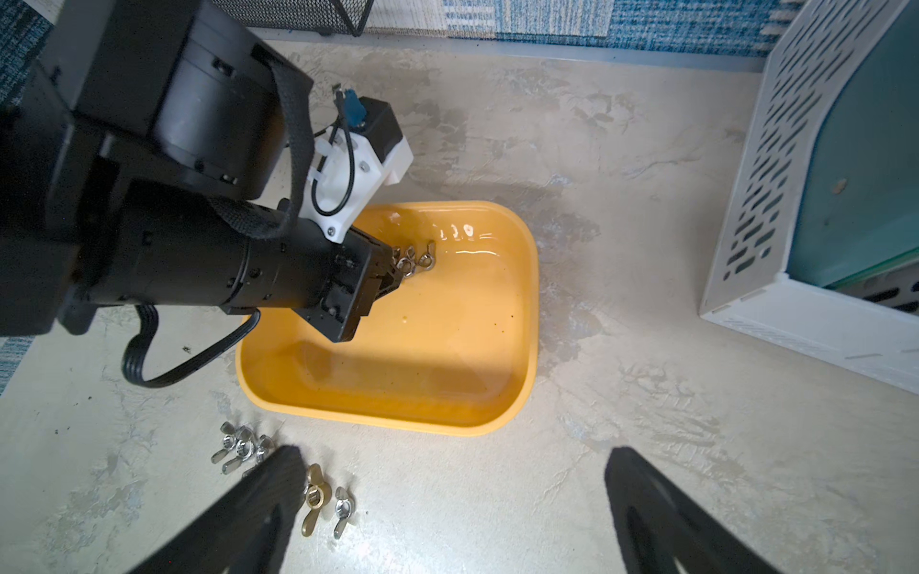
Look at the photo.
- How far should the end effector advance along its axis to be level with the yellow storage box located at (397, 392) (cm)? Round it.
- 16 centimeters
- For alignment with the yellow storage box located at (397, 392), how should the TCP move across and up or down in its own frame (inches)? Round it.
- 2 inches left, then 5 inches down
